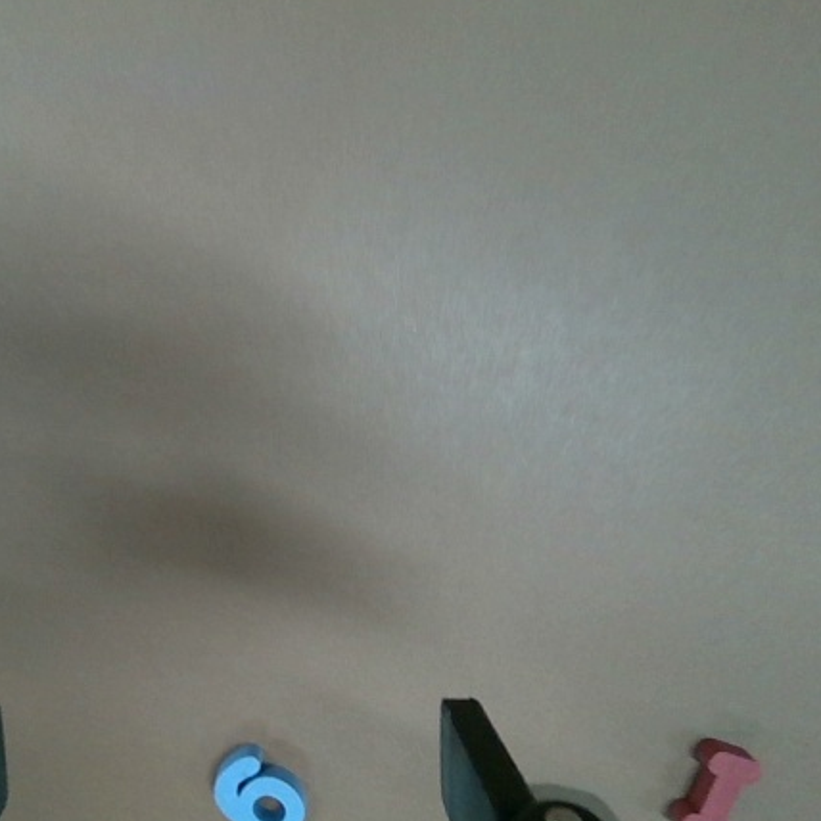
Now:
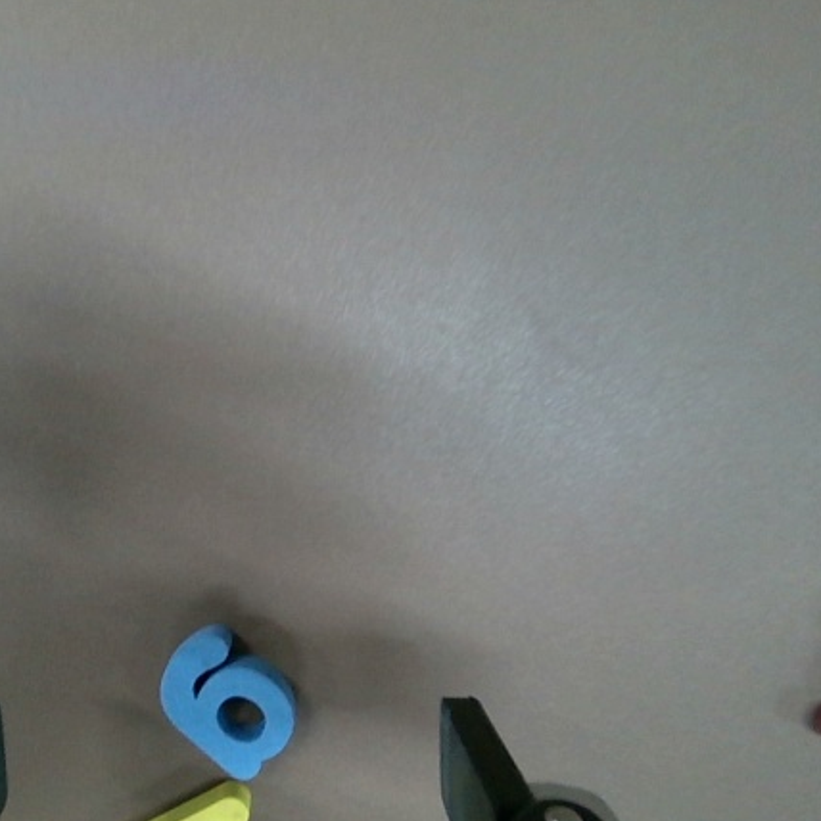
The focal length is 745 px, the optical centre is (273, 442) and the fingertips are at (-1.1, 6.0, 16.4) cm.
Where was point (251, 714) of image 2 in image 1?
[276, 807]
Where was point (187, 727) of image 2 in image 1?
[232, 815]
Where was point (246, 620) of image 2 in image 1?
[272, 742]
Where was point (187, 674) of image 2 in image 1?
[231, 780]
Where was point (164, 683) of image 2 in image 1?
[216, 786]
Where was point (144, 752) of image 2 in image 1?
out of view
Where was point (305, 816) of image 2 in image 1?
out of view
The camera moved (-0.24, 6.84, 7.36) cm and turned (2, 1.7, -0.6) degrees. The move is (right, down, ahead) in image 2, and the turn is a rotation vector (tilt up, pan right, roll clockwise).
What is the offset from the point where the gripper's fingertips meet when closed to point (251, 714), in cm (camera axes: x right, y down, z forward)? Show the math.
Same point in image 1: (276, 807)
Lens distortion: small
With the camera's turn undone = (276, 807) rotated by (-2, -1.7, 0.6) degrees = (250, 840)
Parallax in y = 840 - 714 = 126 px
Pixels from centre = 840 - 442 = 398 px
Depth = (focal length * move down - pixels from centre * move ahead) / parallax = (745 * 6.84 - 398 * 7.36) / 126 = (5095.8 - 2929.28) / 126 = 2166.52 / 126 = 17.2 cm
Right of the camera = (x - centre x) * depth / focal length = (251 - 273) * 17.2 / 745 = -0.5 cm
Down from the camera = (y - centre y) * depth / focal length = (714 - 442) * 17.2 / 745 = 6.3 cm
From the fingertips = (right, down, depth) - fingertips = (-0.5, 6.3, 17.2) - (-1.1, 6.0, 16.4) = (0.6, 0.3, 0.8) cm
Between the fingers? maybe
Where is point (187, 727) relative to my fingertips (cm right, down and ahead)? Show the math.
Same point in image 1: (232, 815)
Lens distortion: small
With the camera's turn undone = (232, 815) rotated by (-2, -1.7, 0.6) degrees = (205, 848)
Parallax in y = 848 - 727 = 121 px
Pixels from centre = 848 - 442 = 406 px
Depth = (focal length * move down - pixels from centre * move ahead) / parallax = (745 * 6.84 - 406 * 7.36) / 121 = (5095.8 - 2988.16) / 121 = 2107.64 / 121 = 17.4 cm
Right of the camera = (x - centre x) * depth / focal length = (187 - 273) * 17.4 / 745 = -2.0 cm
Down from the camera = (y - centre y) * depth / focal length = (727 - 442) * 17.4 / 745 = 6.7 cm
From the fingertips = (right, down, depth) - fingertips = (-2.0, 6.7, 17.4) - (-1.1, 6.0, 16.4) = (-0.9, 0.7, 1.0) cm
Between the fingers? maybe
